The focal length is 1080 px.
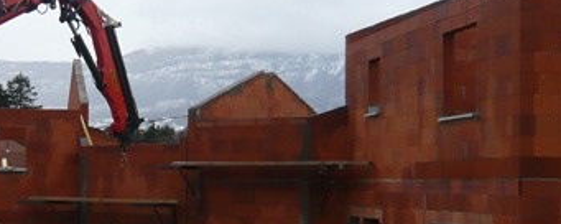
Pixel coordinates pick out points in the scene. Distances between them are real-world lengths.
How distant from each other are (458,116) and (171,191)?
21.8 feet

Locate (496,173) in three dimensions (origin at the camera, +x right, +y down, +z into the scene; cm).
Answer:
(254, 74, 1316)

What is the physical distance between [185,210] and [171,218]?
0.34 m

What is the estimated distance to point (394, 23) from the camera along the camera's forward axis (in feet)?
53.5

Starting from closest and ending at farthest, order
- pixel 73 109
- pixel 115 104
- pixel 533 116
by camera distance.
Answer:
pixel 533 116, pixel 115 104, pixel 73 109

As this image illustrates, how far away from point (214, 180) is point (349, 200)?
7.70 feet

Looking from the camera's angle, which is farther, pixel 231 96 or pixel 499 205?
pixel 231 96

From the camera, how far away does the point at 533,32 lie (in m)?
12.8

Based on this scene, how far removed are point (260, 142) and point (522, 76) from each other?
6.16 m

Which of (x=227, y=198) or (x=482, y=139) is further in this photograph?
(x=227, y=198)

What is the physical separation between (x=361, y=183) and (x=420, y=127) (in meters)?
2.35

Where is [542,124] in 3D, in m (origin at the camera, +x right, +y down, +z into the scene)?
(2.98, 0.15, 12.77)

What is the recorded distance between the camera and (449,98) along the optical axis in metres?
14.8

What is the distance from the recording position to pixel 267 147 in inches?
707

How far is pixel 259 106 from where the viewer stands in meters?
25.9

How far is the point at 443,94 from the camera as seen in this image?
14.6 metres

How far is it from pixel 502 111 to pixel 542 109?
49cm

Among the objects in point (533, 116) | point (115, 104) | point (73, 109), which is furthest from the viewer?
point (73, 109)

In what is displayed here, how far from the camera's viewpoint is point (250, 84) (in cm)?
2563

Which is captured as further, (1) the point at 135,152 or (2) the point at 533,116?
(1) the point at 135,152

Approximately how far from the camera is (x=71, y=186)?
19.9 m

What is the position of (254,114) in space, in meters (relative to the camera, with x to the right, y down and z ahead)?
(-0.63, 0.06, 25.75)

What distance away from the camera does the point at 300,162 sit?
1724 cm
